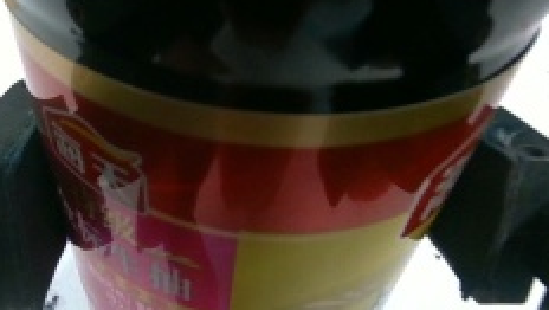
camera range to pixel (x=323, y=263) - 8.0 cm
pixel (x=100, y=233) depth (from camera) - 7.3 cm
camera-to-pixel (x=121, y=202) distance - 7.2 cm
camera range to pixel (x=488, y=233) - 8.8 cm
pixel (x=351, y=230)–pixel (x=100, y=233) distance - 3.6 cm
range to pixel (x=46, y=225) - 8.3 cm
